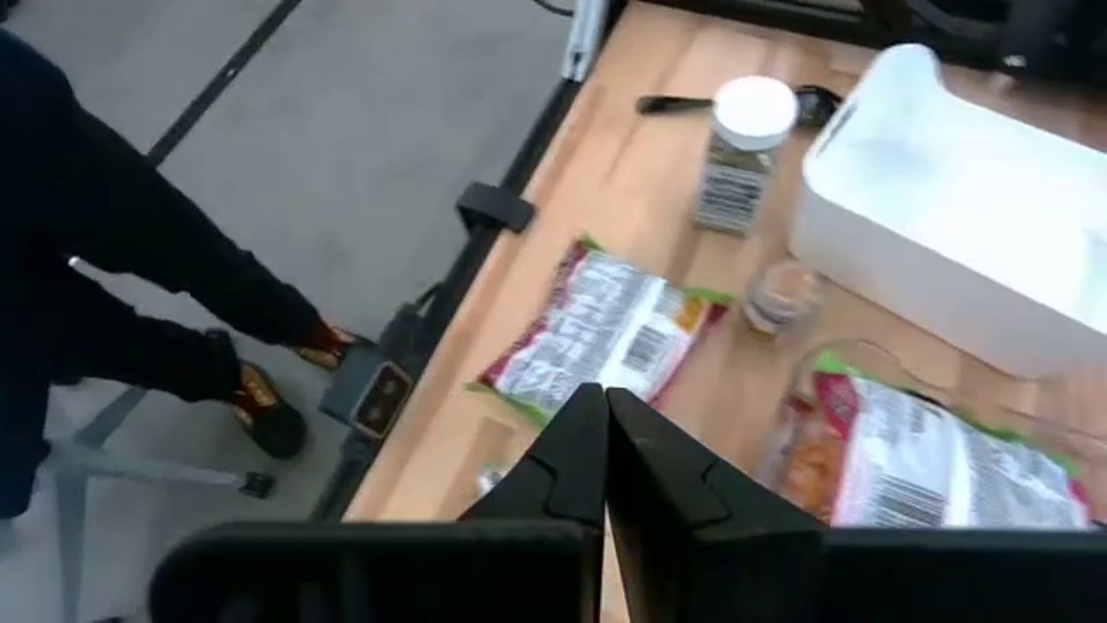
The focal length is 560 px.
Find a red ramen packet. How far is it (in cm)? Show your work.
Position in the image: (616, 329)
Edge pixels: (547, 301), (664, 383)
Apparent size = sqrt((664 - 547)**2 + (383 - 301)**2) = 143 px
True size ~ 9.0 cm
Distance = focal length * true size / apparent size = 560 * 9.0 / 143 = 35.2 cm
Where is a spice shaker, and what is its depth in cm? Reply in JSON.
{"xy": [755, 109], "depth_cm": 31.7}
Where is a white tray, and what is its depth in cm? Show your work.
Position in the image: (952, 222)
Edge pixels: (916, 323), (1033, 128)
Apparent size = sqrt((1033 - 916)**2 + (323 - 128)**2) = 227 px
True size ~ 14.4 cm
Distance = focal length * true size / apparent size = 560 * 14.4 / 227 = 35.5 cm
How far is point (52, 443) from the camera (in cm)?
111.3
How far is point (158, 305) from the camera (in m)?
1.391
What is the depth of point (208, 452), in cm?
125.6
